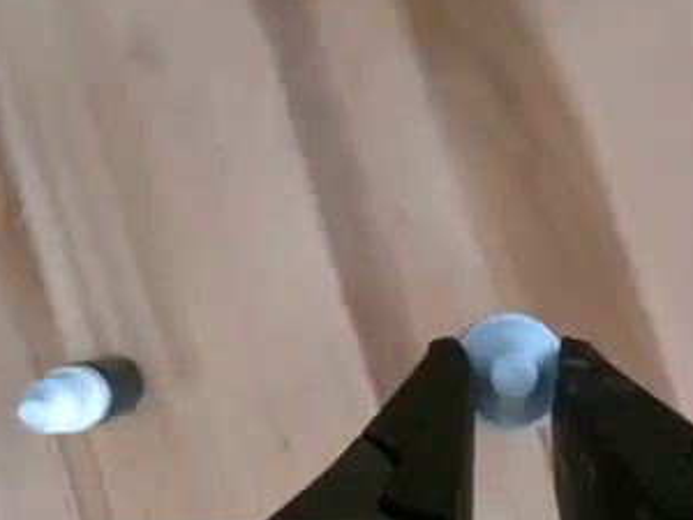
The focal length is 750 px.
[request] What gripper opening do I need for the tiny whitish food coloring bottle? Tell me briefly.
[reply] Around 17 millimeters, I'd say.
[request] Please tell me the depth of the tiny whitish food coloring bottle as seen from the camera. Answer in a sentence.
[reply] It's roughly 194 millimeters from the lens.
